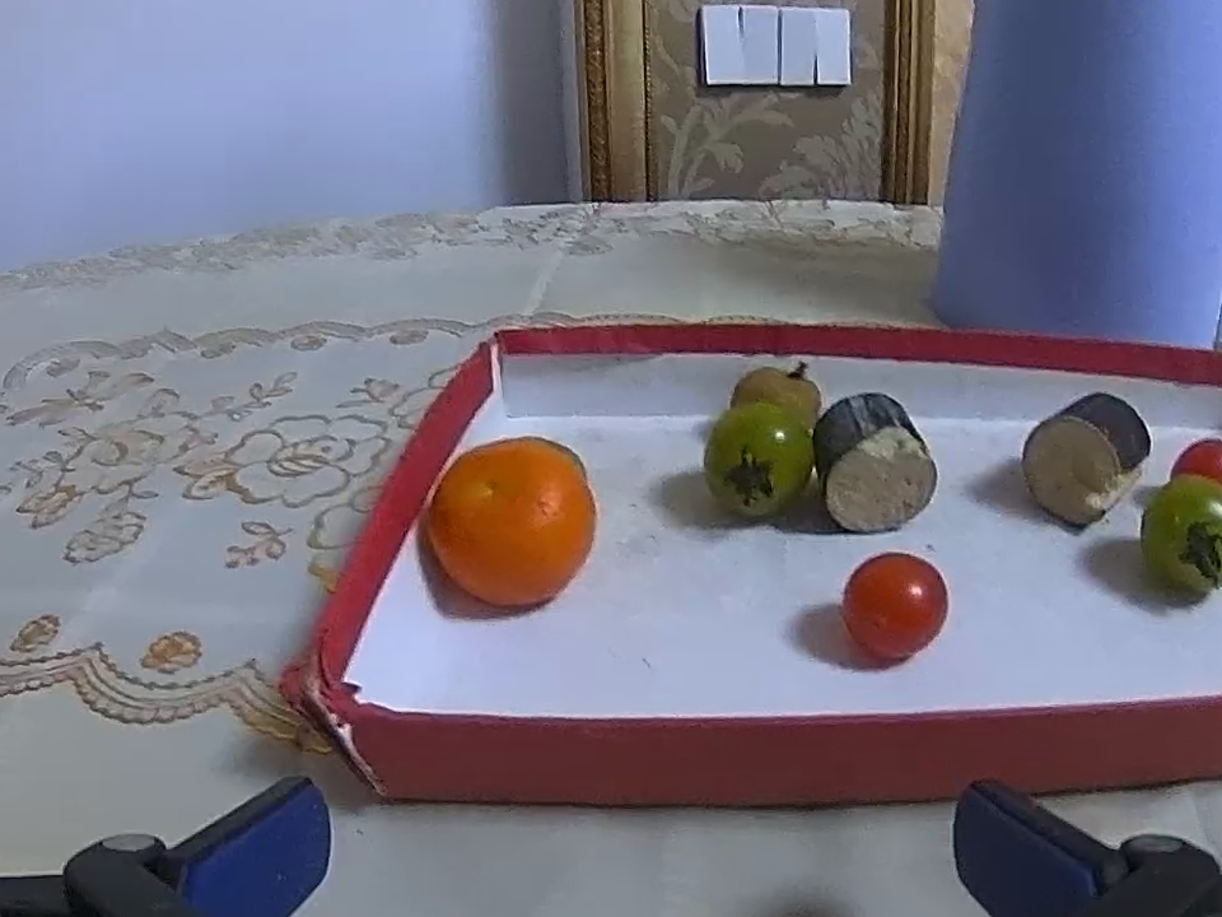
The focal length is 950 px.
Facing the camera, which way do I nudge the blue electric kettle so it gets nearer the red cherry tomato @ (896, 597), my right or left?
=> Right.
If the blue electric kettle had been mistakenly moved to exactly where the red cherry tomato @ (896, 597) is, which way would it need to go back in the image, right or left?
=> Right.
If a function returns true when its first argument is farther from the camera, does `check(the blue electric kettle, the red cherry tomato @ (896, 597))` return true?
=> Yes.
For a time-of-flight sensor at the lens, would the blue electric kettle or the red cherry tomato @ (896, 597) return its echo earlier? Answer the blue electric kettle or the red cherry tomato @ (896, 597).
=> The red cherry tomato.
